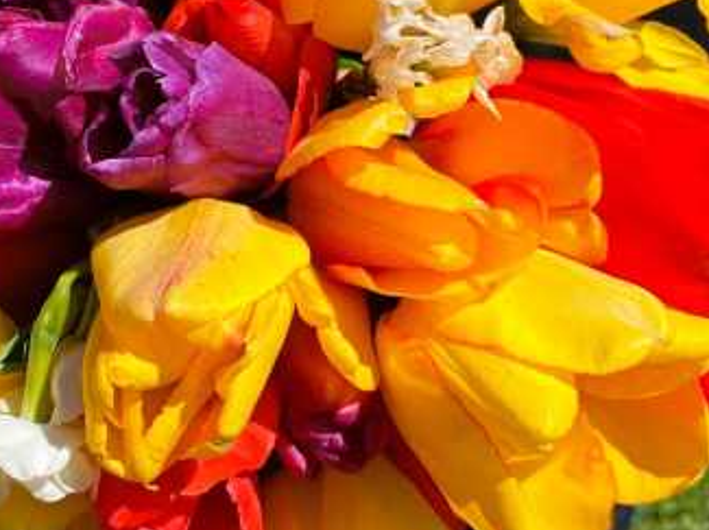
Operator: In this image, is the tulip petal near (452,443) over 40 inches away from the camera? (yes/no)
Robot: no
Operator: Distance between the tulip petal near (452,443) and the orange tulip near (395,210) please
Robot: 5 centimeters
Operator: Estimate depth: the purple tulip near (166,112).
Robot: 44 centimeters
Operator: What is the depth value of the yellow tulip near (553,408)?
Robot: 43 centimeters
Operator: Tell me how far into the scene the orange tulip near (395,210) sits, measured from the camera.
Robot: 44 centimeters
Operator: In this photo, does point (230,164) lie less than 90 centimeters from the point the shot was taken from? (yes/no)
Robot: yes
